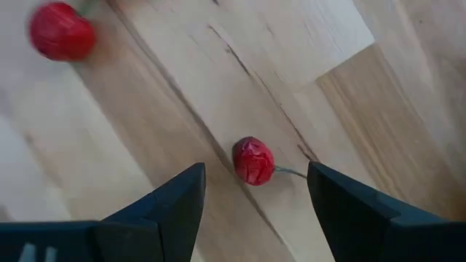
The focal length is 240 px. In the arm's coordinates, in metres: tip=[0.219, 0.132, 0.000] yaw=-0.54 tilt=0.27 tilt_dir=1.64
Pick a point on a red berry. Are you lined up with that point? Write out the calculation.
Red berry: at (253, 156)
Where the gripper would land: (259, 172)
Gap right in the image ≈ -0.002 m
Gap up in the image ≈ 0.008 m
Image right, in the arm's axes = (cos(yaw), sin(yaw)) = (cos(-0.54), sin(-0.54)) = (0.858, -0.514)
Image up, in the arm's axes = (-sin(yaw), cos(yaw)) = (0.514, 0.858)
Move = gap right · image right + gap up · image up = -0.002 · (0.858, -0.514) + 0.008 · (0.514, 0.858) = (0.002, 0.008) m
Goal = tip + move = (0.219, 0.132) + (0.002, 0.008) = (0.221, 0.140) m
Length of the move = √(0.002² + 0.008²) = 0.008 m
Lined up (within 0.02 m)? 0.008 < 0.02, so yes
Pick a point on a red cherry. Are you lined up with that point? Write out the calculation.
Red cherry: at (62, 33)
Where the gripper would land: (259, 172)
Gap right in the image ≈ -0.086 m
Gap up in the image ≈ 0.062 m
Image right, in the arm's axes = (cos(yaw), sin(yaw)) = (cos(-0.54), sin(-0.54)) = (0.858, -0.514)
Image up, in the arm's axes = (-sin(yaw), cos(yaw)) = (0.514, 0.858)
Move = gap right · image right + gap up · image up = -0.086 · (0.858, -0.514) + 0.062 · (0.514, 0.858) = (-0.042, 0.097) m
Goal = tip + move = (0.219, 0.132) + (-0.042, 0.097) = (0.177, 0.229) m
Length of the move = √((-0.042)² + 0.097²) = 0.106 m
Lined up (within 0.02 m)? 0.106 ≥ 0.02, so no
